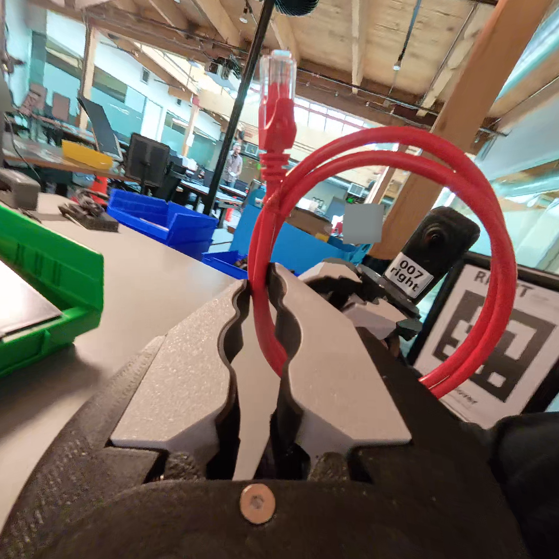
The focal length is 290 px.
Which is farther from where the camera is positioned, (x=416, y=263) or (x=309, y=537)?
(x=416, y=263)

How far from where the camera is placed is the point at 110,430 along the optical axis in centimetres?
6.0

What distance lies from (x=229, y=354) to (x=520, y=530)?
14.19 inches

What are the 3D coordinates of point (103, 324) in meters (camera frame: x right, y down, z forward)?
(-0.217, 0.058, 0.337)

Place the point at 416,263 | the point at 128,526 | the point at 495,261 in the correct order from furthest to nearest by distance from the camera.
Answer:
the point at 416,263, the point at 495,261, the point at 128,526

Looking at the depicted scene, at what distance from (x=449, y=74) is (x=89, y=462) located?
5.375 metres

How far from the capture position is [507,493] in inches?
12.19

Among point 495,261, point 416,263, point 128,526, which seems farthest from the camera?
point 416,263

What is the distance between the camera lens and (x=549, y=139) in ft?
11.636

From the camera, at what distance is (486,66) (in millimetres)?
1486

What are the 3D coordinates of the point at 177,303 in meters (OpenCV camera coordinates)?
(-0.171, 0.043, 0.469)

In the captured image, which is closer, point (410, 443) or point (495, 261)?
point (410, 443)

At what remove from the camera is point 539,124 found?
393.9cm

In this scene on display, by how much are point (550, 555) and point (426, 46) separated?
5490 millimetres

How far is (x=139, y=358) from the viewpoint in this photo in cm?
8.2

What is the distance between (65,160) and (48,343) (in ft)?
7.870

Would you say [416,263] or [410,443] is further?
[416,263]

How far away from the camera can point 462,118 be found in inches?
60.43

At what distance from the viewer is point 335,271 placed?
0.241m

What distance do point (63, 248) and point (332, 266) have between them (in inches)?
10.20

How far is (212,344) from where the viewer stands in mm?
87

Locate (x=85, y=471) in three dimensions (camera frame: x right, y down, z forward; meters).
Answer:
(-0.039, 0.039, 0.052)

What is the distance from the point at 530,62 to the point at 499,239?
339.5 centimetres
